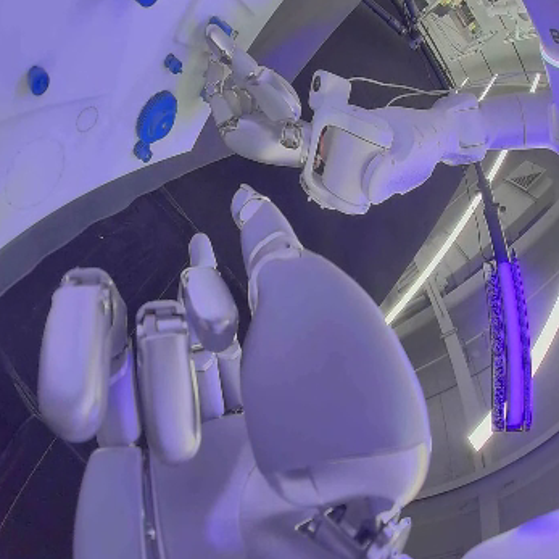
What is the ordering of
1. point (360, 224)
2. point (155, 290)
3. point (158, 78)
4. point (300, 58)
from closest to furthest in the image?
1. point (158, 78)
2. point (300, 58)
3. point (155, 290)
4. point (360, 224)

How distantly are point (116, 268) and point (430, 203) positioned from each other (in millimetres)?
1644

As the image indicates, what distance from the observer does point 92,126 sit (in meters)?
0.14

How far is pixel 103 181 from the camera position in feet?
0.68

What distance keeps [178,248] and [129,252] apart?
0.650 feet

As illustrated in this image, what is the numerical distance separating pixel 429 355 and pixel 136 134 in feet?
9.80

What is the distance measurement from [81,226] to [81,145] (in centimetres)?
11.8

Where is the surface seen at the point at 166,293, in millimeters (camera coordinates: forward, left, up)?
(732, 415, -42)

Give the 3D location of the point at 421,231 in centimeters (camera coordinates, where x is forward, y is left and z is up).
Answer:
(120.1, -89.6, 24.4)

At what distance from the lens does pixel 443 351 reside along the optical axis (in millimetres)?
2129

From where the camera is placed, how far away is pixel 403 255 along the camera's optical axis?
1.22m

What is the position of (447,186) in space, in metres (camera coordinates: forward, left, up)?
(1.153, -1.114, 0.492)

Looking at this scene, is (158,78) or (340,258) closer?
(158,78)

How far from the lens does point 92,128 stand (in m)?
0.14

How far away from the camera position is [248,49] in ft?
0.92

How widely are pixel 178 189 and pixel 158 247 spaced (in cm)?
22.5

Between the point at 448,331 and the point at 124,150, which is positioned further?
the point at 448,331

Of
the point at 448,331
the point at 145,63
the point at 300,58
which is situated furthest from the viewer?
the point at 448,331

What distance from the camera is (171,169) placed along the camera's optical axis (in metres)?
0.37

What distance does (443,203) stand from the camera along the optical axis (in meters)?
1.17

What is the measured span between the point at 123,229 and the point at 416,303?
340.1 cm

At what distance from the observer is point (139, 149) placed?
222mm

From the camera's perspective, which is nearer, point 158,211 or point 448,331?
point 158,211
